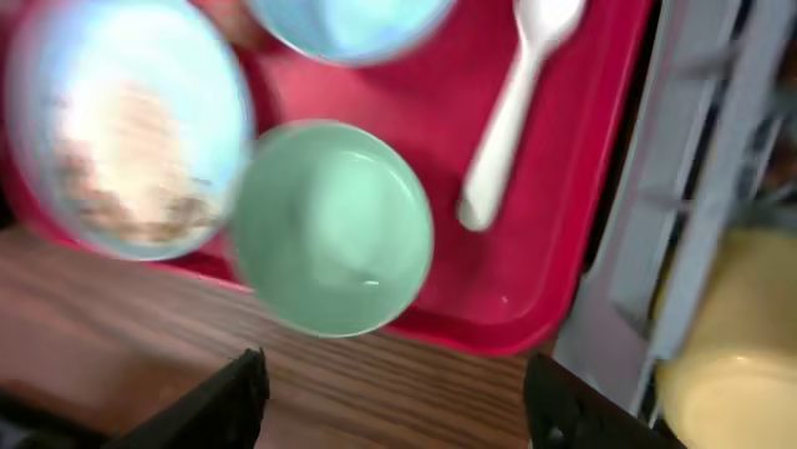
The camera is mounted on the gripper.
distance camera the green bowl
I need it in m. 0.267 metres
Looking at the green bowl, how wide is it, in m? 0.119 metres
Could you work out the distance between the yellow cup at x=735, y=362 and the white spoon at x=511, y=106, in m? 0.155 metres
